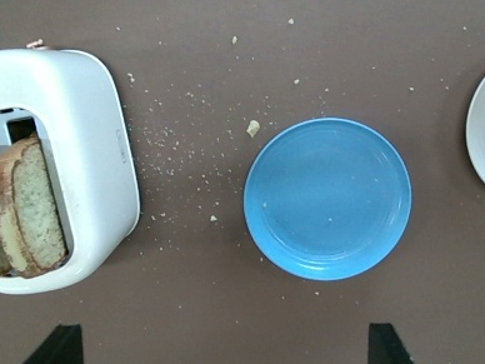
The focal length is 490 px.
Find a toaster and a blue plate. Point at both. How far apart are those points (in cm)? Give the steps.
Toaster: pixel (1, 95), depth ≈ 41.4 cm
Blue plate: pixel (326, 200), depth ≈ 59.2 cm
Difference in the image plane ≈ 32.3 cm
Depth difference = 59.2 − 41.4 = 17.8 cm
Total distance = √(difference in the image plane² + depth difference²) = √(32.3² + 17.8²) = 36.9 cm
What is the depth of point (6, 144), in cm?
42.7
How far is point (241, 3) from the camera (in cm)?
55.9
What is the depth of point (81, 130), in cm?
44.0
